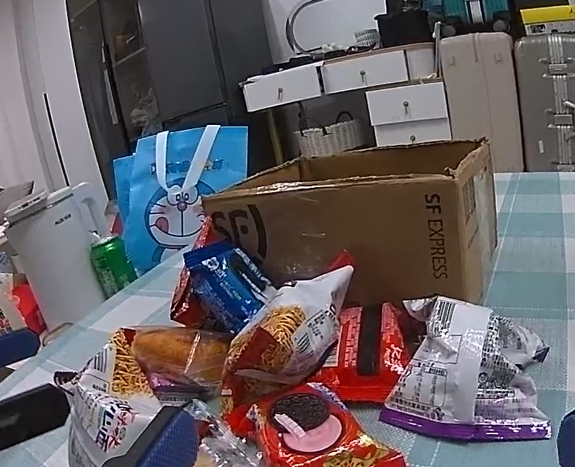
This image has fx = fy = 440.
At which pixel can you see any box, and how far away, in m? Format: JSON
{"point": [358, 226], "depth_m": 0.27}
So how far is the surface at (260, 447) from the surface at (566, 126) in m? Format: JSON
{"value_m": 1.77}
